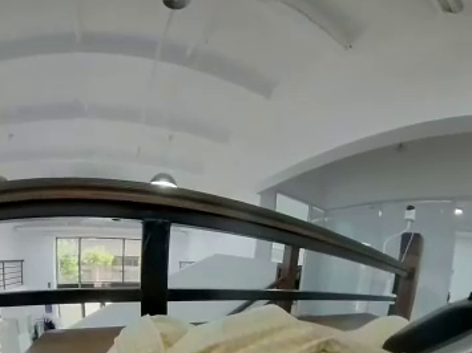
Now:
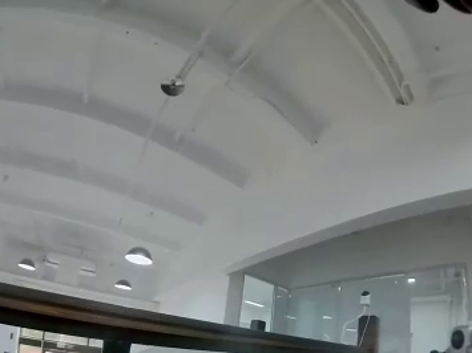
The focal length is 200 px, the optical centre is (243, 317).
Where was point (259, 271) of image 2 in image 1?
[293, 188]
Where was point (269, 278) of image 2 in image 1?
[303, 196]
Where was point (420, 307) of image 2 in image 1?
[465, 243]
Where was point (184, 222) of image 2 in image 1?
[206, 142]
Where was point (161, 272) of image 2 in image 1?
hidden
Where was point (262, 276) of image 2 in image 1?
[296, 195]
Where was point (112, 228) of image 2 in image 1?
[130, 160]
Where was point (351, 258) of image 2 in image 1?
[394, 177]
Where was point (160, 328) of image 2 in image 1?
[201, 207]
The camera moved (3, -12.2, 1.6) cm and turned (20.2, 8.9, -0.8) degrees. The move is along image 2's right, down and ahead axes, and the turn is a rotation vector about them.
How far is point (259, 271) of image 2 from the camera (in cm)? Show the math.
Same point in image 1: (293, 188)
Lens distortion: too large to triangulate
Depth ≈ 432.6 cm
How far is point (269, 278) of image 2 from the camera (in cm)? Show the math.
Same point in image 1: (303, 196)
Lens distortion: too large to triangulate
Depth ≈ 458.8 cm
